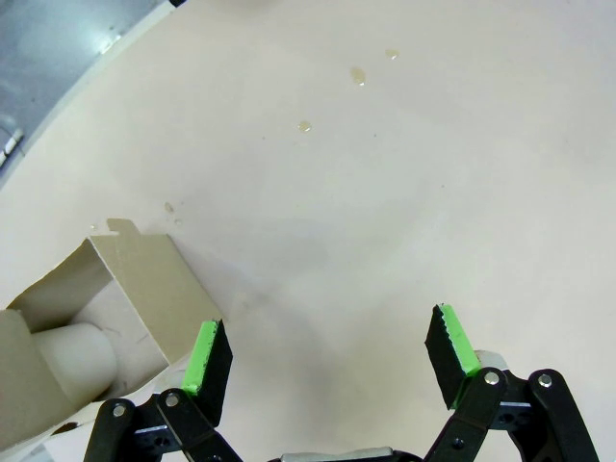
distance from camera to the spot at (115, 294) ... 26.0 centimetres
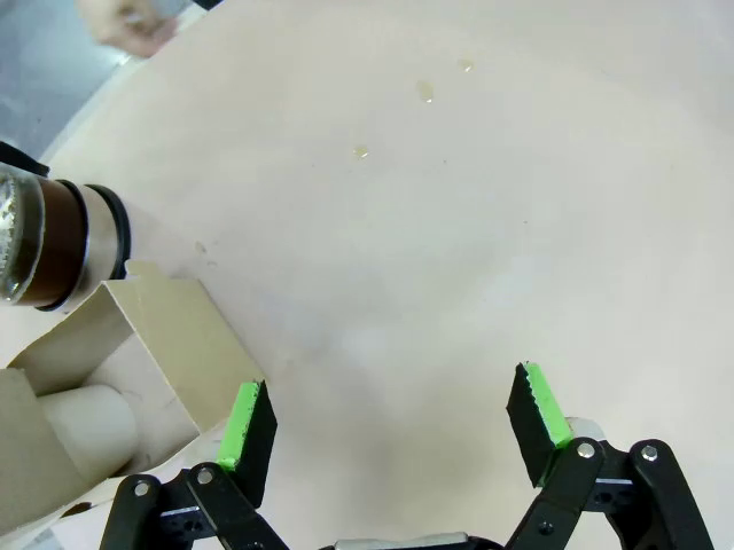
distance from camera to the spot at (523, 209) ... 25.5 centimetres
